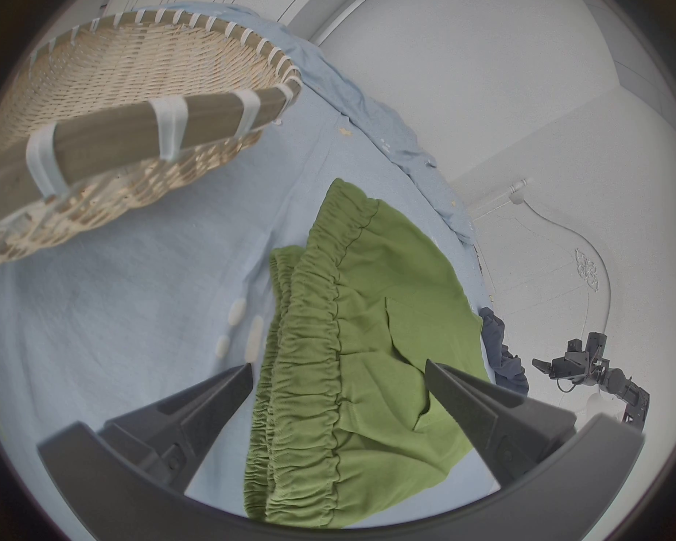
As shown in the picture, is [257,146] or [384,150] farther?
[384,150]

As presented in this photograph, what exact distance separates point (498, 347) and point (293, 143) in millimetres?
679

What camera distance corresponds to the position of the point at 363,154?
334 mm

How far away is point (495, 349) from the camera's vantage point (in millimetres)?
424

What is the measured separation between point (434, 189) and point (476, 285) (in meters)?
0.408

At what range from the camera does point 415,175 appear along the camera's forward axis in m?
0.510

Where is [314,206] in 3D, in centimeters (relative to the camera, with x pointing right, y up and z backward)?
(-2.2, 6.0, -17.1)

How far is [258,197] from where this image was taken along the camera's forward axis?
0.130 m

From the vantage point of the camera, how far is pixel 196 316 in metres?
0.077

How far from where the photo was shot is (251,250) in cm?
11.0

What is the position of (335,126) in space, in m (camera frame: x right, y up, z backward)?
(-0.004, 0.275, -0.309)

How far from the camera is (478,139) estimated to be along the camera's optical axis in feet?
3.727

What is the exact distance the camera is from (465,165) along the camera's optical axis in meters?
1.349

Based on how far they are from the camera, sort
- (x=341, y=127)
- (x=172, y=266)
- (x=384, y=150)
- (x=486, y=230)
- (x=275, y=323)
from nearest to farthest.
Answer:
(x=172, y=266)
(x=275, y=323)
(x=341, y=127)
(x=384, y=150)
(x=486, y=230)

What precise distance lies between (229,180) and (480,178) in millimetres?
1841

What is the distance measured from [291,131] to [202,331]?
23.9 cm

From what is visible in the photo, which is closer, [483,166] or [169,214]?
[169,214]

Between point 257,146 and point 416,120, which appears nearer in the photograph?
point 257,146

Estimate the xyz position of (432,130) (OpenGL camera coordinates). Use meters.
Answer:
(0.728, 1.084, -1.160)

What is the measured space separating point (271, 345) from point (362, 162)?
328 millimetres

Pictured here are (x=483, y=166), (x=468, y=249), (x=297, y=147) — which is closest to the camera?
(x=297, y=147)

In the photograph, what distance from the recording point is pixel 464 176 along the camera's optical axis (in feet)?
4.600

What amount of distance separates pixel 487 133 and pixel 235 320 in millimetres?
1971
